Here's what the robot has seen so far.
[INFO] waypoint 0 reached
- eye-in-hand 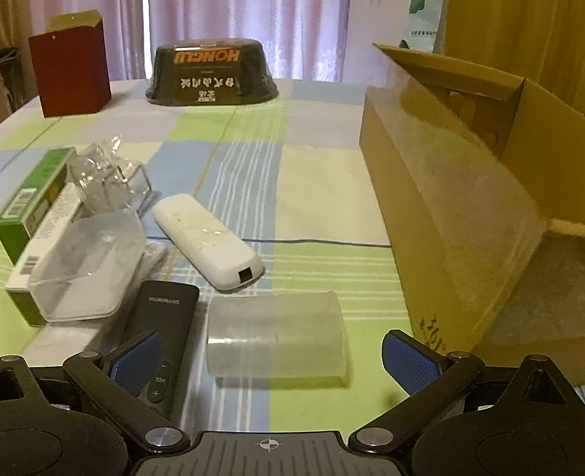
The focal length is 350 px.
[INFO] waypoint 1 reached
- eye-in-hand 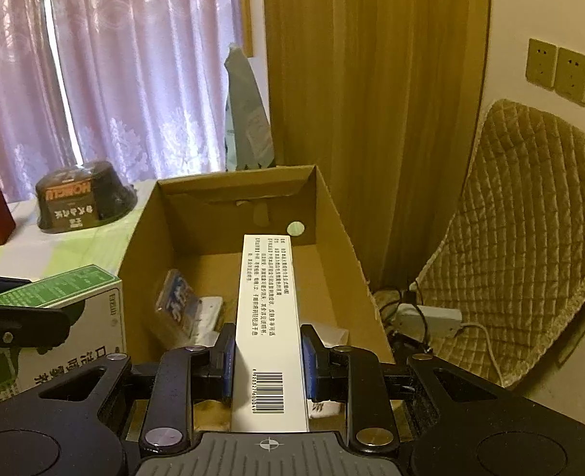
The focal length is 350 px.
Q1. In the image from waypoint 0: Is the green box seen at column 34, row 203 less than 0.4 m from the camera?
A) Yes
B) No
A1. A) Yes

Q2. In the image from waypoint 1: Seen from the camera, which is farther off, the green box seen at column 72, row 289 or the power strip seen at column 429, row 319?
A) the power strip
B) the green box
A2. A) the power strip

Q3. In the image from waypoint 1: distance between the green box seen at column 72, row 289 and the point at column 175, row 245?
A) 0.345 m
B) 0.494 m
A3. A) 0.345 m

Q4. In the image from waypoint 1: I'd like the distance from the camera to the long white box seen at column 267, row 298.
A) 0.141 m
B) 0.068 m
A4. A) 0.141 m

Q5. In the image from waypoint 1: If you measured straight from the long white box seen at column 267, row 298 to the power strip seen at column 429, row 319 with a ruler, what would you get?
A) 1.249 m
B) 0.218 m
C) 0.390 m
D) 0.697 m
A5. D) 0.697 m

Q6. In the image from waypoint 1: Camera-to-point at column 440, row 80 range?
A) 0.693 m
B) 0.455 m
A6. A) 0.693 m

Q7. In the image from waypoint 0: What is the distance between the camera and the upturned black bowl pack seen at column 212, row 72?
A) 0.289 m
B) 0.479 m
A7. B) 0.479 m

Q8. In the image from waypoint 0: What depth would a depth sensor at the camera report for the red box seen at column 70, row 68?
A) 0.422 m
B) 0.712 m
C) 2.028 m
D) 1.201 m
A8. A) 0.422 m

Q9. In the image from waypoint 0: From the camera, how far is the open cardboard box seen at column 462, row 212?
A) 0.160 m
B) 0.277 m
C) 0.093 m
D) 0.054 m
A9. A) 0.160 m

